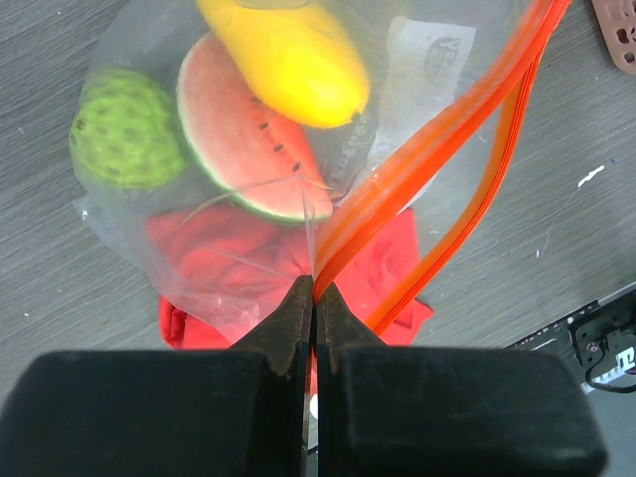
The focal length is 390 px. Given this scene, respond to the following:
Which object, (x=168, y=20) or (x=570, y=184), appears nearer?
(x=168, y=20)

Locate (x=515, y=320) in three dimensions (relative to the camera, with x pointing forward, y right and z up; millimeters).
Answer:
(434, 221, -90)

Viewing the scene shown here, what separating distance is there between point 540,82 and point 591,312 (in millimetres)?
276

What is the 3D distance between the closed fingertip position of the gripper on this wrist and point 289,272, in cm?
14.3

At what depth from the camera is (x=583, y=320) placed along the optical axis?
447 mm

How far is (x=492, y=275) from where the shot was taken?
1.335 feet

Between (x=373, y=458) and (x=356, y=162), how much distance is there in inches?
10.88

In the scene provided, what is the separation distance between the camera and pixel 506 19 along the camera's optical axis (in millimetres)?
317

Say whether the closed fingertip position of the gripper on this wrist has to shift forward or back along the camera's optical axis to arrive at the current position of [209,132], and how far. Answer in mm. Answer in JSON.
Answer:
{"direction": "forward", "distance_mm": 95}

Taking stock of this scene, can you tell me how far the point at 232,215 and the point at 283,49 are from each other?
122mm

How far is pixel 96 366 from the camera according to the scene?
0.034 metres

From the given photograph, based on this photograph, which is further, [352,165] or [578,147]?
[578,147]

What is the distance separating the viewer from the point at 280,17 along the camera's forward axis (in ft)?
0.704

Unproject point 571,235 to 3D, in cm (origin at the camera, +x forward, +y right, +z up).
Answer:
(40.9, 26.9, 0.6)

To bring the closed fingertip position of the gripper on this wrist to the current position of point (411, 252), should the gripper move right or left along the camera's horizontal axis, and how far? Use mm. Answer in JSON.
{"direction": "right", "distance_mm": 77}

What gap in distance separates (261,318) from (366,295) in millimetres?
81

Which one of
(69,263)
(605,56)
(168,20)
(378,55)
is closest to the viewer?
(168,20)

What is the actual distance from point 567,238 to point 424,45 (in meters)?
0.257

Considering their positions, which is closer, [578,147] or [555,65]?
[555,65]

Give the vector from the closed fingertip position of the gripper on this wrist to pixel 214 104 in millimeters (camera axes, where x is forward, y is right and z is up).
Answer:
(94, -63, 102)

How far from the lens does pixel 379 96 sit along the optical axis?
0.303 metres

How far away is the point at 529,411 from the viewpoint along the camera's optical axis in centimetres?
3.1

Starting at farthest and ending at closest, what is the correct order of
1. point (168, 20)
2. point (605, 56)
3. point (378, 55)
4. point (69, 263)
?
point (605, 56) > point (69, 263) > point (378, 55) > point (168, 20)

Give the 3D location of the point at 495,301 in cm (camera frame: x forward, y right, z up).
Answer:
(42.0, 19.2, -6.6)

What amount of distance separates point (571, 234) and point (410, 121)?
0.762 ft

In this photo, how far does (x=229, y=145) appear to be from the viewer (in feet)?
0.824

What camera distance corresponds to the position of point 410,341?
0.403 m
